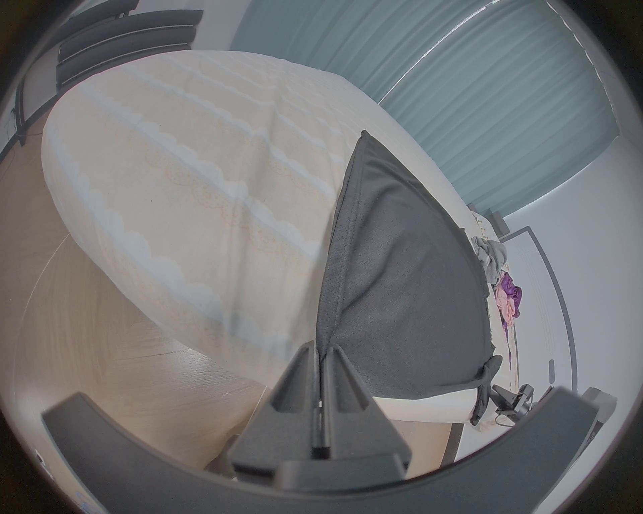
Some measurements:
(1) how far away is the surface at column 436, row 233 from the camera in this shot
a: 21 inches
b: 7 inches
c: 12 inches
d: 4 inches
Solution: c: 12 inches
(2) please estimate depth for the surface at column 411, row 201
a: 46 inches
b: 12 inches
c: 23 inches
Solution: b: 12 inches
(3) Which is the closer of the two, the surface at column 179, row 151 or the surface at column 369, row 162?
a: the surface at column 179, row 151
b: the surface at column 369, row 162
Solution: a: the surface at column 179, row 151
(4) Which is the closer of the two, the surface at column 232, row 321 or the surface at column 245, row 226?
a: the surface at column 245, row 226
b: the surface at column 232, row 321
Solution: b: the surface at column 232, row 321
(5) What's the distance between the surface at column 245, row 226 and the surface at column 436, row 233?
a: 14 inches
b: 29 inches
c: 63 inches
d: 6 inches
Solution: a: 14 inches
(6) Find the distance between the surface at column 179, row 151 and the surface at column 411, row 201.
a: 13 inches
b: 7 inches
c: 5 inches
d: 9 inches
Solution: a: 13 inches
